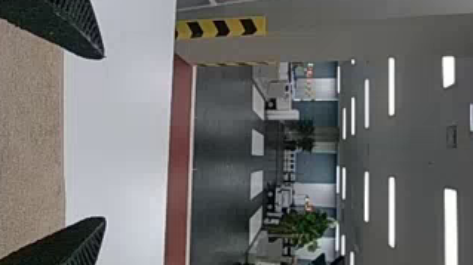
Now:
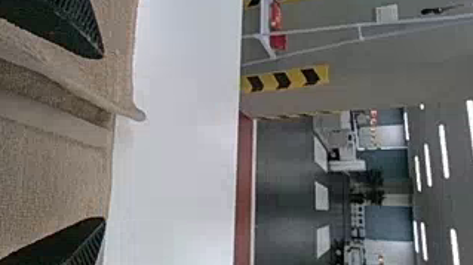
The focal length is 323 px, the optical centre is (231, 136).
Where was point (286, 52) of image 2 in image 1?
[226, 0]
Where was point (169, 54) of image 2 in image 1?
[109, 5]
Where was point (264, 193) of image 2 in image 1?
[203, 139]
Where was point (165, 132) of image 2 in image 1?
[107, 73]
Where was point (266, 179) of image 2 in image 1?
[204, 126]
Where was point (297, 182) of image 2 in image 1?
[235, 129]
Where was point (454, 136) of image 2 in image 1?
[376, 91]
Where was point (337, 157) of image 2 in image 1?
[274, 107]
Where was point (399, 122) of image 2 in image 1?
[333, 75]
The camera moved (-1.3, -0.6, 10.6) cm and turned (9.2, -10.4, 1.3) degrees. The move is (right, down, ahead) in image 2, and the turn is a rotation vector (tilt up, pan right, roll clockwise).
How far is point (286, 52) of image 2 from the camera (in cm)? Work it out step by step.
In image 1: (226, 0)
Lens distortion: small
With the camera's turn undone = (226, 0) rotated by (-9.2, 10.4, -1.3) degrees = (282, 56)
Disparity in x = 282 - 286 = -4 px, too small to triangulate
Depth by eye: about 212.5 cm
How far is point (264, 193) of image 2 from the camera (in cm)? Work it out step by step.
In image 1: (203, 139)
Lens distortion: small
With the camera's turn undone = (203, 139) rotated by (-9.2, 10.4, -1.3) degrees = (263, 192)
Disparity in x = 263 - 264 = -1 px, too small to triangulate
Depth by eye: about 343.7 cm
